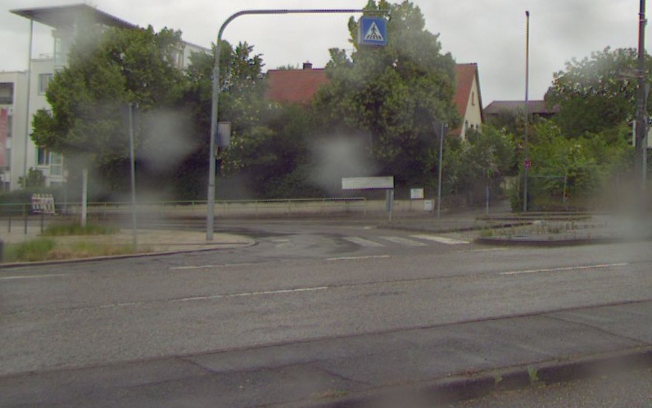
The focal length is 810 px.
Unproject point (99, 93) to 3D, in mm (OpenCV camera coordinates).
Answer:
(-7805, -3646, 27494)

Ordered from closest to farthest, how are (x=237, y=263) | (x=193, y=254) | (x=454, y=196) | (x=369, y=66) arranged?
(x=237, y=263), (x=193, y=254), (x=369, y=66), (x=454, y=196)

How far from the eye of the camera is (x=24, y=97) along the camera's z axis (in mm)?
76337

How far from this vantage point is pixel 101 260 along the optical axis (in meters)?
13.2

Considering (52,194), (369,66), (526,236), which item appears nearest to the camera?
(526,236)

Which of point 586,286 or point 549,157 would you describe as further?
point 549,157

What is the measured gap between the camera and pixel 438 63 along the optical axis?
44.1 metres

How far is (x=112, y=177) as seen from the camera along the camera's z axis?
5097cm

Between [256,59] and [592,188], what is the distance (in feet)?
116

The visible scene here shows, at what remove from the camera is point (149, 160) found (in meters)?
49.9

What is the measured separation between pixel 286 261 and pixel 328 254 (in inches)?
52.7

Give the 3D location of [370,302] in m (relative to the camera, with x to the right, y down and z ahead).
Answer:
(0.48, 1.02, 8.80)

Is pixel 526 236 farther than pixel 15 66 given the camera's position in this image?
No

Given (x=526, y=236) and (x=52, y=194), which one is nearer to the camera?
(x=526, y=236)

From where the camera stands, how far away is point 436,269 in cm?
1173

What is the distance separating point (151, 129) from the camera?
159 ft

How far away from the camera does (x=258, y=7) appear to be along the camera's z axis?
23071 mm

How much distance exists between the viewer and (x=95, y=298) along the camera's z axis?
352 inches

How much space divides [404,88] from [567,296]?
33036 mm

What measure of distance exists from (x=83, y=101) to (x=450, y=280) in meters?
19.3

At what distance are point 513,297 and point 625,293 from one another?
1313mm

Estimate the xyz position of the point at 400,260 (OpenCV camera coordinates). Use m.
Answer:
(1.16, 0.85, 12.71)

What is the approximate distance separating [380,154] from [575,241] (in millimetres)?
29689
